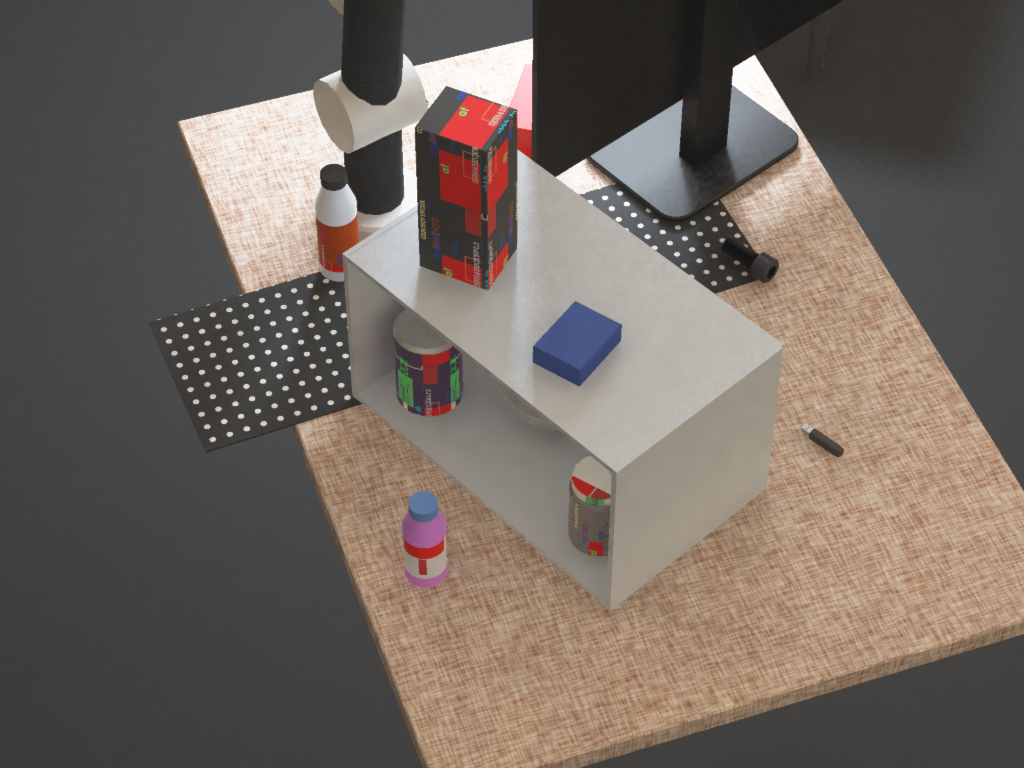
| farther from camera (the box seen at <467, 187> vs the monitor seen at <658, 94>) | The monitor. |
| the bottle seen at <424, 541> range from camera | 2.60 metres. |
| the plug seen at <823, 440> depth | 2.78 metres. |
| the surface at <273, 744>-the surface at <358, 364> closer to camera | The surface at <358, 364>. |
| Euclidean distance the surface at <33, 172> to the box seen at <467, 187> | 1.66 metres. |
